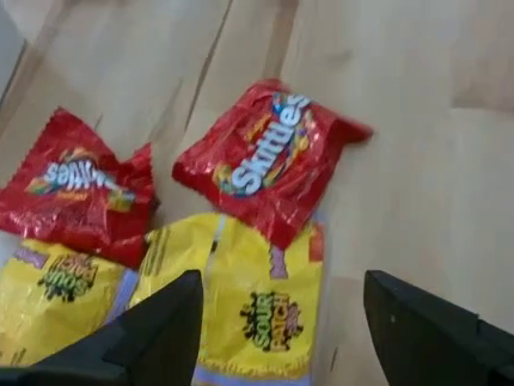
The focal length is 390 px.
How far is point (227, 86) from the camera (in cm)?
21.8
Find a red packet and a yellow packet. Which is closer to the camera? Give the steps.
Red packet: pixel (264, 157), depth: about 18.2 cm
Yellow packet: pixel (258, 313), depth: about 15.2 cm
Comparison: 15.2 < 18.2
Closer: yellow packet
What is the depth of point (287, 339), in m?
0.149
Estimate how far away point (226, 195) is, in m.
0.179
